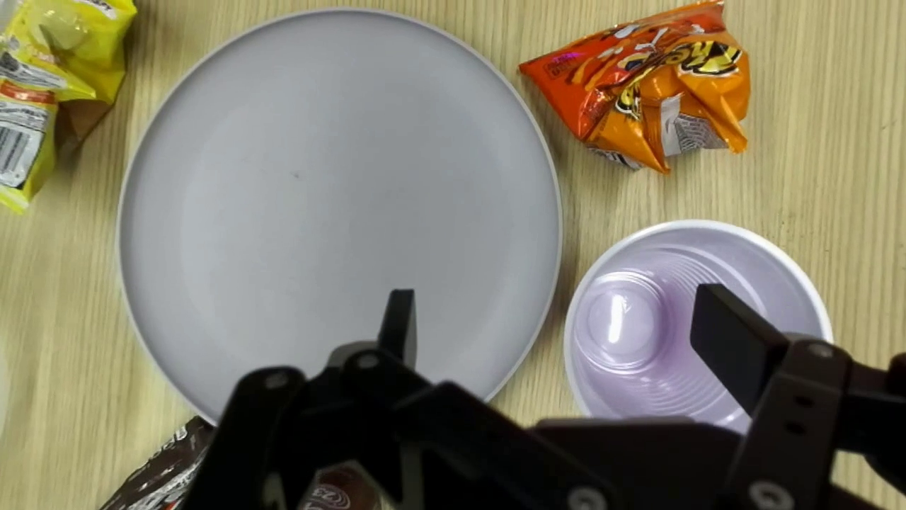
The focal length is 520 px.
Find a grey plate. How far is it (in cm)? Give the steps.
Pixel: (340, 178)
Endpoints: (117, 228), (559, 192)
Size in the image = √((559 − 117)² + (228 − 192)²) = 443 px
Real size ≈ 26.5 cm
Distance from the camera = focal length × real size ÷ size in the image = 520 × 26.5 ÷ 443 = 31.1 cm
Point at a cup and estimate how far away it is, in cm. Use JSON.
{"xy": [623, 319], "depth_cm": 29.6}
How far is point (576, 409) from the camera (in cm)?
30.0
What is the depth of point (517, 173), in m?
0.30
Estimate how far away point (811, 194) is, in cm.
29.6
